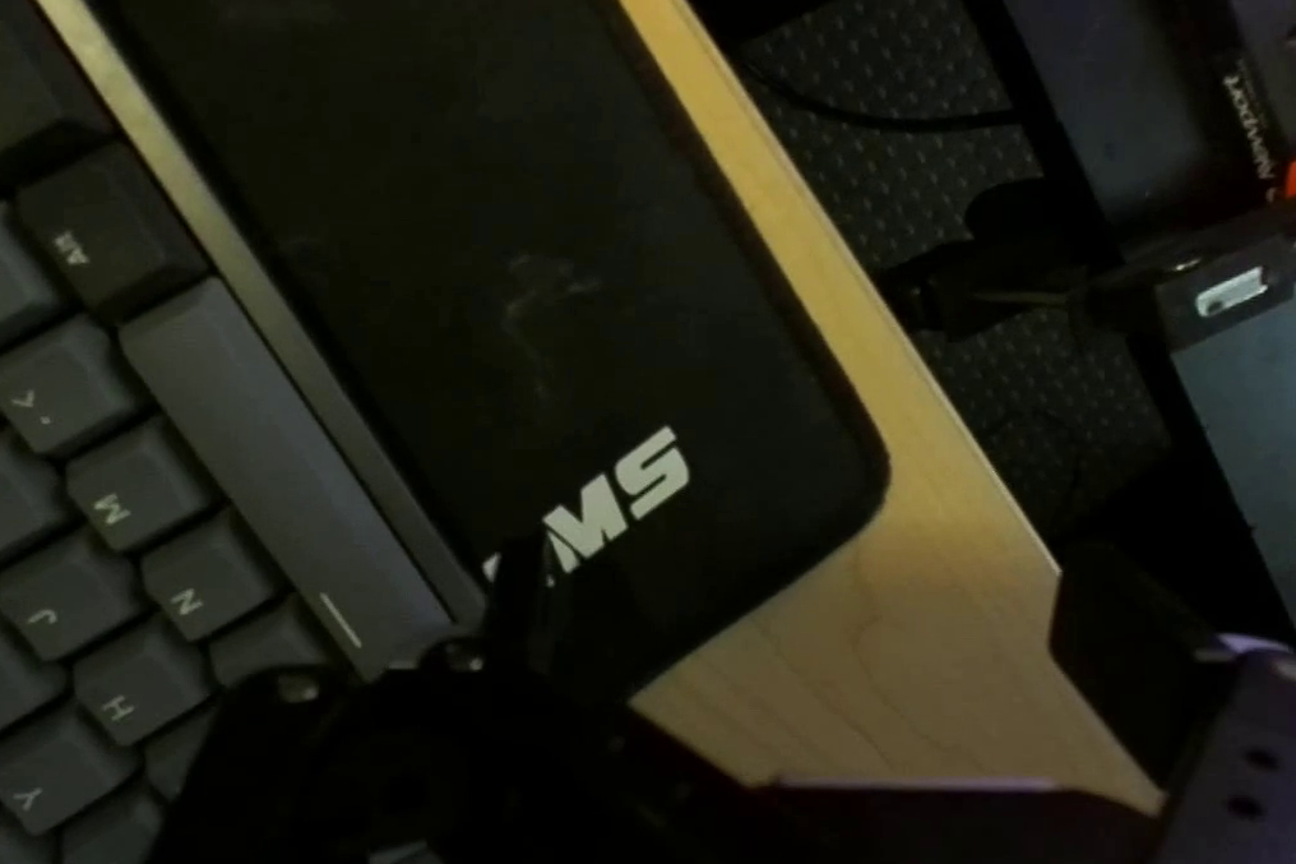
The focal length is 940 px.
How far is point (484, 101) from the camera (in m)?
0.170
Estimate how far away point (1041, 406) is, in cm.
108.6
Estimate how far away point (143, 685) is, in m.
0.154
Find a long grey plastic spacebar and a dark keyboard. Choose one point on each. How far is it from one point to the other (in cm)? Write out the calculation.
Long grey plastic spacebar: pixel (202, 359), depth ≈ 14.8 cm
Dark keyboard: pixel (105, 537), depth ≈ 14.8 cm
Gap across the image ≈ 3.2 cm
Depth gap = 14.8 − 14.8 = 0.0 cm
Distance = √(gap across the image² + depth gap²) = √(3.2² + 0.0²) = 3.2 cm
